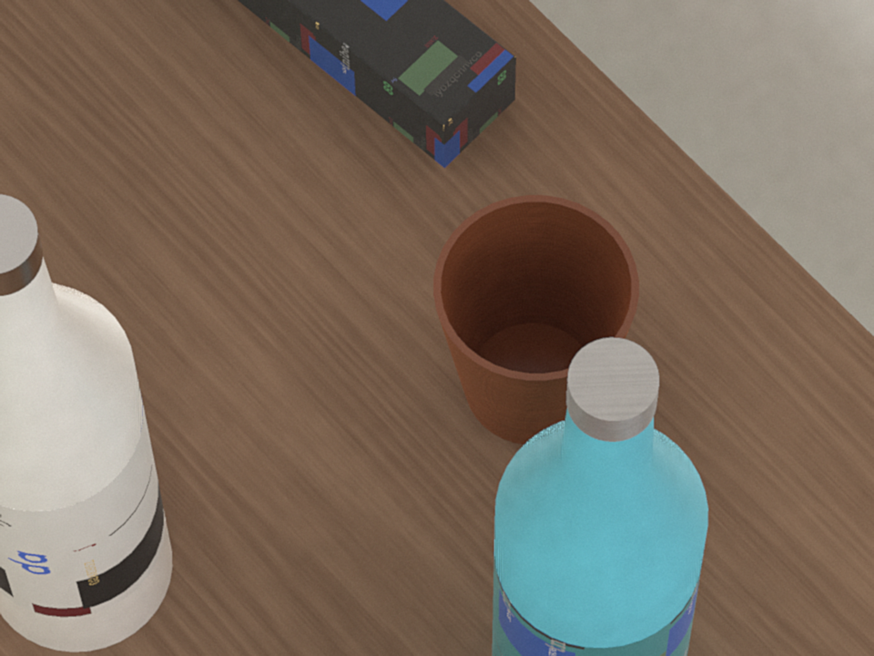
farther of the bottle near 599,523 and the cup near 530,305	the cup
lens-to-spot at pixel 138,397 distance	4.4 ft
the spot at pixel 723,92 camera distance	6.0 ft
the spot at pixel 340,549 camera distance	4.9 ft
